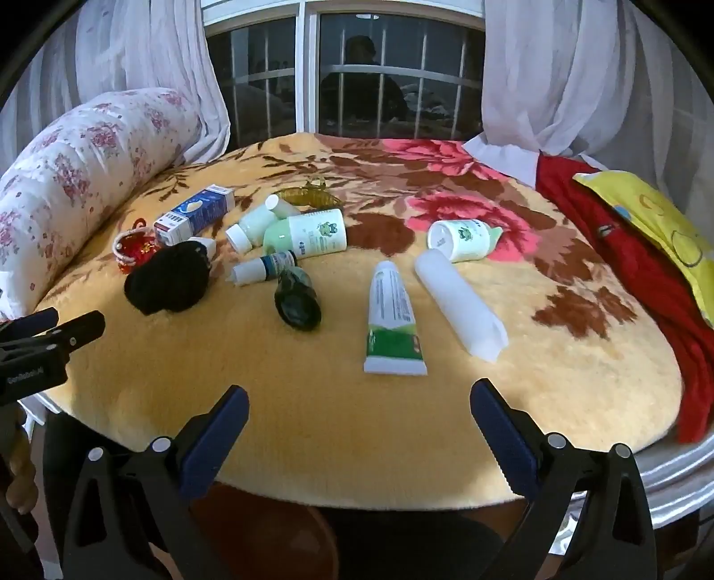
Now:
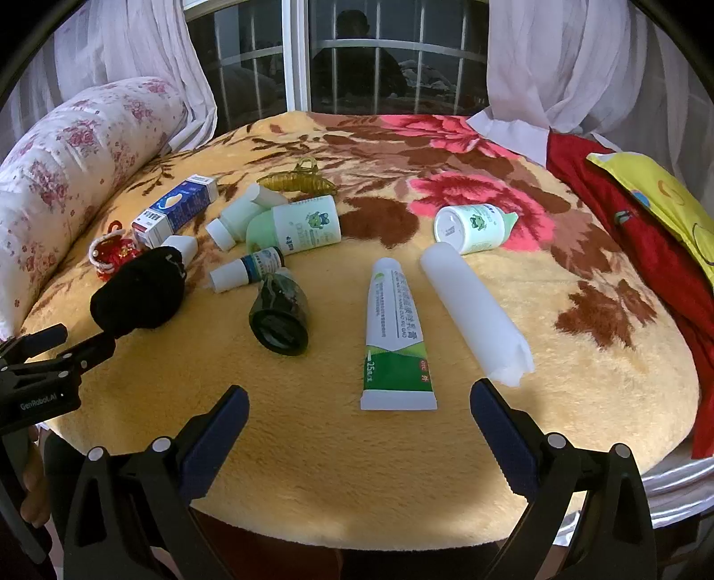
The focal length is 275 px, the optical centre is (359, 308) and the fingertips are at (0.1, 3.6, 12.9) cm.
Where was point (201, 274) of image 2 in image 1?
[221, 271]
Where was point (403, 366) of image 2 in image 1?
[399, 340]
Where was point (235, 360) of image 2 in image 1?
[256, 336]
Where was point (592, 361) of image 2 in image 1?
[566, 346]
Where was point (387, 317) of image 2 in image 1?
[385, 305]
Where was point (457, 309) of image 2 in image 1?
[445, 302]
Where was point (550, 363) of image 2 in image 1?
[525, 345]
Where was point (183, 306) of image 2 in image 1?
[206, 295]
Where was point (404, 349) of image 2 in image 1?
[399, 327]
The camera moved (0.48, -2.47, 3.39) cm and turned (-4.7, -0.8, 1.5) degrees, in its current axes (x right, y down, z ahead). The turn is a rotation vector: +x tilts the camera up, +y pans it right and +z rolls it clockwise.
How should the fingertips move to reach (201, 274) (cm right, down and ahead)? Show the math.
Same point in image 1: (221, 271)
Lens distortion: too large to triangulate
Depth: about 22.2 cm
Right of the camera: about -14.5 cm
Down from the camera: about -3.2 cm
Offset = (right, down, depth) - fingertips = (-14.5, -3.2, 22.2) - (0.1, 3.6, 12.9) = (-14.6, -6.8, 9.3) cm
Between the fingers? no
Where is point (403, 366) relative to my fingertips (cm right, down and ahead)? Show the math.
Same point in image 1: (399, 340)
Lens distortion: small
Without the rotation = (399, 340) rotated by (4.7, 0.8, -1.5) degrees = (403, 316)
Disparity in y = 316 - 366 = -50 px
Pixels from centre = 316 - 308 = 8 px
Depth = (focal length * move down - pixels from centre * move ahead) / disparity = (275 * (-2.47) - 8 * 3.39) / (-50) = (-679.25 - 27.12) / (-50) = -706.37 / (-50) = 14.1 cm
Right of the camera = (x - centre x) * depth / focal length = (403 - 359) * 14.1 / 275 = 2.3 cm
Down from the camera = (y - centre y) * depth / focal length = (366 - 308) * 14.1 / 275 = 3.0 cm
Offset = (right, down, depth) - fingertips = (2.3, 3.0, 14.1) - (0.1, 3.6, 12.9) = (2.2, -0.6, 1.2) cm
Between the fingers? maybe
